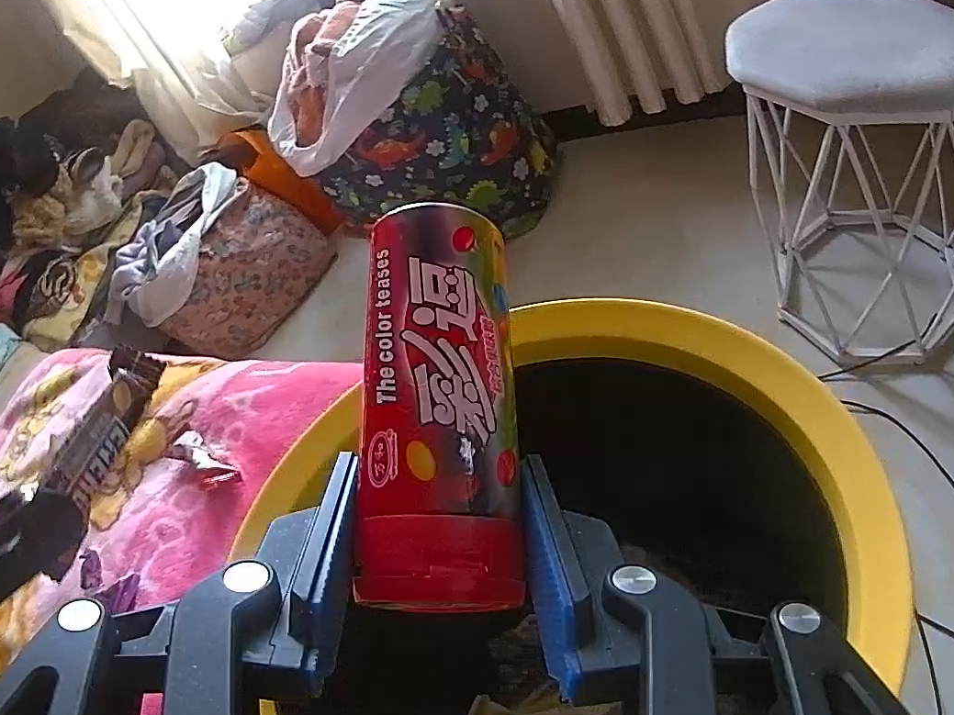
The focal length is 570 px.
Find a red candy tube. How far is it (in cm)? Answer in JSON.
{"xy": [435, 542], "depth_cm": 9.7}
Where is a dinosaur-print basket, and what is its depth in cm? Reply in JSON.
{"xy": [461, 137], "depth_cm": 110.1}
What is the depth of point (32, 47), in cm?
191.8
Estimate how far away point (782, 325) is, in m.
0.77
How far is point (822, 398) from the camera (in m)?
0.17
